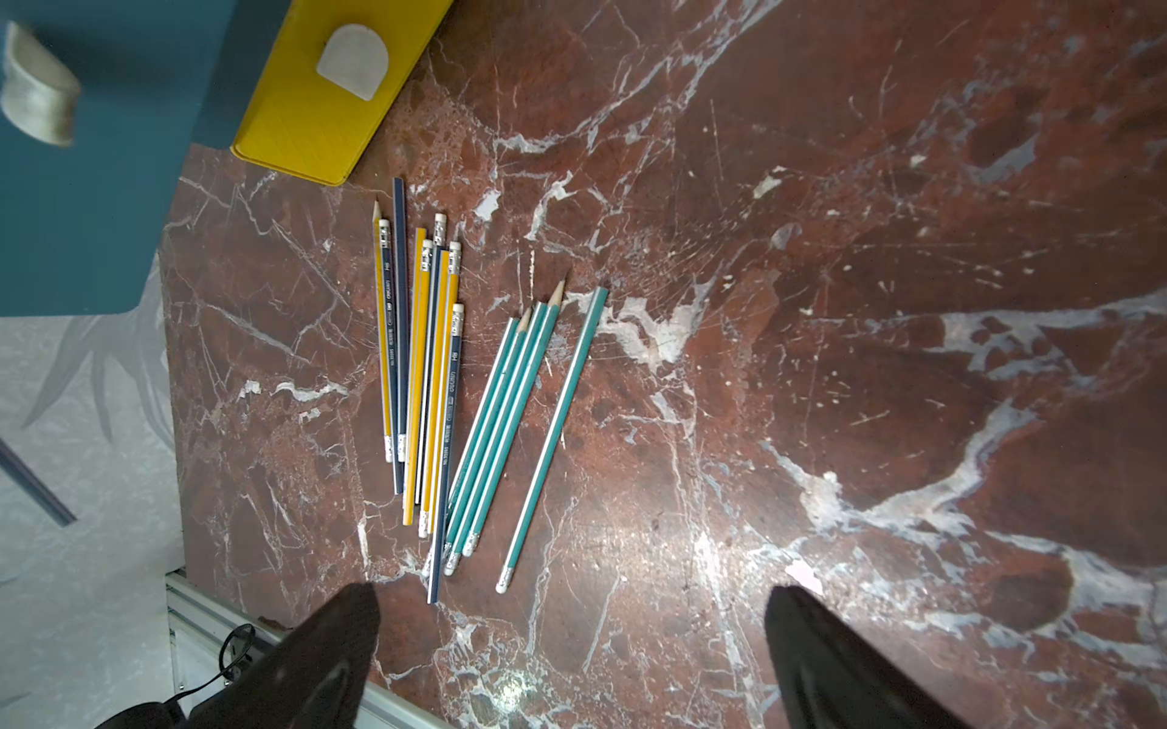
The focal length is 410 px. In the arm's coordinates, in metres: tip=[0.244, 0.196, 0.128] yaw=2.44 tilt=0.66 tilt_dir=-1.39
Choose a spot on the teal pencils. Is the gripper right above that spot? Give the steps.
Teal pencils: at (506, 429)
Going straight down, the gripper lands at: (701, 464)
Offset right in the picture ≈ -0.115 m
Offset up in the picture ≈ 0.005 m
Picture right, in the arm's axes = (cos(yaw), sin(yaw)) = (cos(2.44), sin(2.44)) = (-0.764, 0.645)
Picture up, in the arm's axes = (-sin(yaw), cos(yaw)) = (-0.645, -0.764)
Move = offset right · picture right + offset up · picture up = -0.115 · (-0.764, 0.645) + 0.005 · (-0.645, -0.764) = (0.085, -0.078) m
Goal = tip + move = (0.244, 0.196) + (0.085, -0.078) = (0.329, 0.118) m
Distance to move = √(0.085² + (-0.078)²) = 0.115 m
Lined up (within 0.02 m)? 0.115 ≥ 0.02, so no
